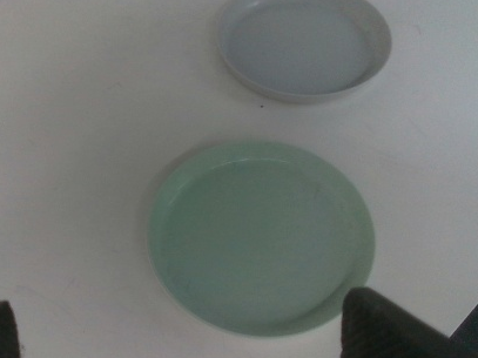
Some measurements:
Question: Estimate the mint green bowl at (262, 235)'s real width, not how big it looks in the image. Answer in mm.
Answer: The mint green bowl at (262, 235): about 197 millimetres.

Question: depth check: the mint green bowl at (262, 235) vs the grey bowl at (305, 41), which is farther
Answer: It would be the grey bowl.

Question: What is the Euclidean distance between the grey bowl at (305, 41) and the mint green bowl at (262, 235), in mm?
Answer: Best guess: 286 millimetres.

